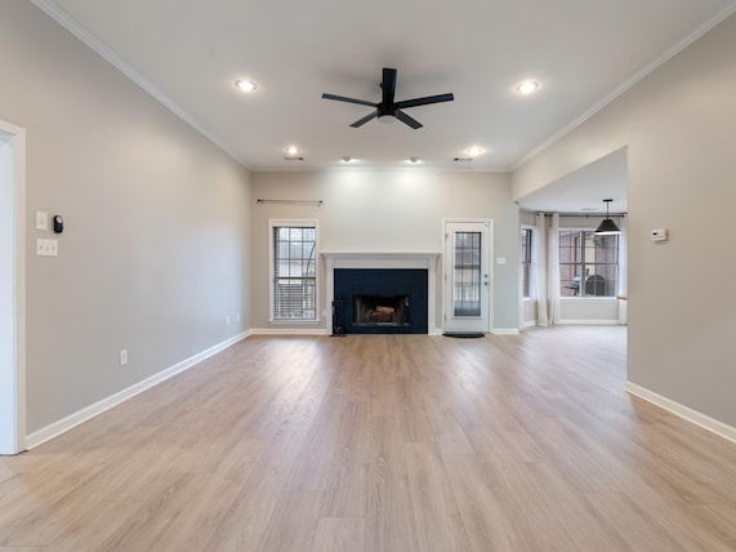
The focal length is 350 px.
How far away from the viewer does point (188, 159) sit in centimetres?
411

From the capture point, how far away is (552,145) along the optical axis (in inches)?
181

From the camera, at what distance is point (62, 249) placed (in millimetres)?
2510

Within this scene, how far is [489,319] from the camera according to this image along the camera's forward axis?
6107mm

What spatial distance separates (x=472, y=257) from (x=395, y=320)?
179 centimetres

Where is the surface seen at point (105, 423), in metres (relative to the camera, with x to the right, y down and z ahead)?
(-1.90, 1.07, 2.59)

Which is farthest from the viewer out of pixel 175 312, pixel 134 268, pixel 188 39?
pixel 175 312

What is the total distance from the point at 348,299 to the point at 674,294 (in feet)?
14.5

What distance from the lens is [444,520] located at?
1.52 m

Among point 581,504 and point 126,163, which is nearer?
point 581,504

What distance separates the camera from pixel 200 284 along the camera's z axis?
14.3ft

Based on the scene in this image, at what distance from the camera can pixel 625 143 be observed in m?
3.15

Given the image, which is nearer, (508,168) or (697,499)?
(697,499)

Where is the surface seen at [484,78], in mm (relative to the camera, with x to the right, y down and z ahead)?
(1065, -1806, 3121)

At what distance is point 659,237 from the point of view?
276 centimetres

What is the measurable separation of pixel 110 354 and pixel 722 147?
4818 mm

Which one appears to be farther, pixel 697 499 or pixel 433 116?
pixel 433 116

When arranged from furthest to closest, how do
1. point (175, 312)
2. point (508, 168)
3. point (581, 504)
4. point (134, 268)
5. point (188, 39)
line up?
point (508, 168)
point (175, 312)
point (134, 268)
point (188, 39)
point (581, 504)

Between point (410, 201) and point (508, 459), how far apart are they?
186 inches

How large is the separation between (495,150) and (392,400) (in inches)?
157

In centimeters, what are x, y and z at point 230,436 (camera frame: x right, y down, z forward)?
(-92, 107, 235)

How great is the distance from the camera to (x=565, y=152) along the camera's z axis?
4245 mm

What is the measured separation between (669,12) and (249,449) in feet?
13.1
